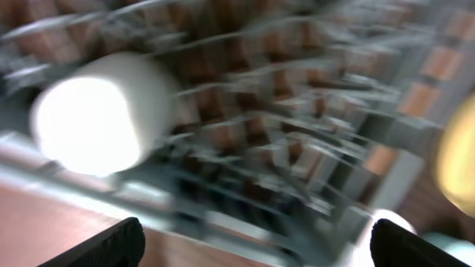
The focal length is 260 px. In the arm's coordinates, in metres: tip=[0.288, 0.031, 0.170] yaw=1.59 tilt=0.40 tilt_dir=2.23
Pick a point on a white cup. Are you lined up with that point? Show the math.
White cup: at (103, 115)
Spot straight below the gripper: (197, 141)
Error right in the image ~ -0.059 m
Error up in the image ~ 0.038 m
Image right, in the arm's axes = (cos(yaw), sin(yaw)) = (cos(1.59), sin(1.59)) = (-0.019, 1.000)
Image up, in the arm's axes = (-sin(yaw), cos(yaw)) = (-1.000, -0.019)
Move = error right * image right + error up * image up = -0.059 * (-0.019, 1.000) + 0.038 * (-1.000, -0.019) = (-0.037, -0.060) m
Target = tip + move = (0.288, 0.031) + (-0.037, -0.060) = (0.251, -0.029) m
Length of the move = sqrt((-0.037)**2 + (-0.060)**2) = 0.070 m
Lined up (within 0.02 m)? 0.070 >= 0.02, so no
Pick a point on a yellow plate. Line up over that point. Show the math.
Yellow plate: at (470, 159)
Spot straight below the gripper: (197, 141)
Error right in the image ~ 0.404 m
Error up in the image ~ -0.053 m
Image right, in the arm's axes = (cos(yaw), sin(yaw)) = (cos(1.59), sin(1.59)) = (-0.019, 1.000)
Image up, in the arm's axes = (-sin(yaw), cos(yaw)) = (-1.000, -0.019)
Move = error right * image right + error up * image up = 0.404 * (-0.019, 1.000) + (-0.053) * (-1.000, -0.019) = (0.045, 0.405) m
Target = tip + move = (0.288, 0.031) + (0.045, 0.405) = (0.333, 0.436) m
Length of the move = sqrt(0.045**2 + 0.405**2) = 0.407 m
Lined up before moving (within 0.02 m)? 0.407 >= 0.02, so no
